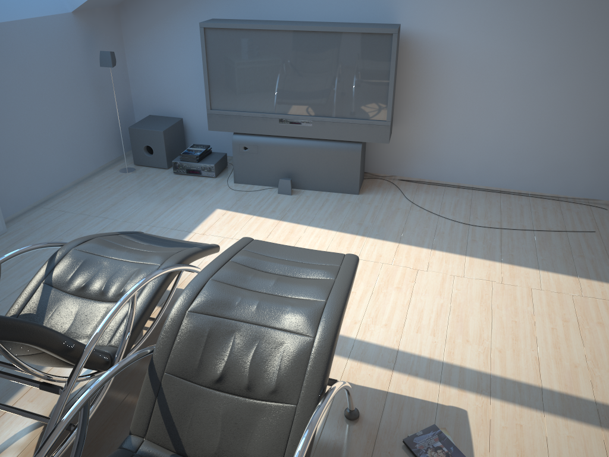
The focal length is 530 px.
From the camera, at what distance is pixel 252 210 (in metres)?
4.57

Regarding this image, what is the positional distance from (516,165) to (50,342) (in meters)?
4.13

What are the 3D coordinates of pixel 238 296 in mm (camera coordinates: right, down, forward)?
(-283, 291, 2251)

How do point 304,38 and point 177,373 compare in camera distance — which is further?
point 304,38

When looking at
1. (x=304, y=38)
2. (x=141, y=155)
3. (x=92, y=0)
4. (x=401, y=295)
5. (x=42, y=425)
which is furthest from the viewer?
(x=141, y=155)

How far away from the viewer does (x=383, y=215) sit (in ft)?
14.7

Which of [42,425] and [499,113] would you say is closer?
[42,425]

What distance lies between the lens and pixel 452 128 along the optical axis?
4798mm

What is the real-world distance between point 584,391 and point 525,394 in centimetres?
31

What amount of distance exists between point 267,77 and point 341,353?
8.74ft

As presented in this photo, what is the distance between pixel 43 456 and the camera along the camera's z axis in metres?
1.61

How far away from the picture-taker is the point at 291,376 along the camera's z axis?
1968mm

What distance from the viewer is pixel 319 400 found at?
1918 millimetres

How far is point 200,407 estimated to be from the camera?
2.01 m

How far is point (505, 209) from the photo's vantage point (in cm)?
459

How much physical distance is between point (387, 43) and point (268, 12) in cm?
126

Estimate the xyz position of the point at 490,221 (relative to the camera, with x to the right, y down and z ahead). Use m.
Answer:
(1.55, -0.06, 4.39)

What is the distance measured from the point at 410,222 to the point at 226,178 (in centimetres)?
191

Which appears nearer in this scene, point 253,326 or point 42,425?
point 253,326

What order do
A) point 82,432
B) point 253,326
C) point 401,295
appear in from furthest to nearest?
1. point 401,295
2. point 253,326
3. point 82,432

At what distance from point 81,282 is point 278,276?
1071mm

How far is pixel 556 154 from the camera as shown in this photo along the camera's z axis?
462 cm

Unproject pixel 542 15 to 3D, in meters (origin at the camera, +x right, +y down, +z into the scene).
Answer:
(1.89, -1.69, 4.19)
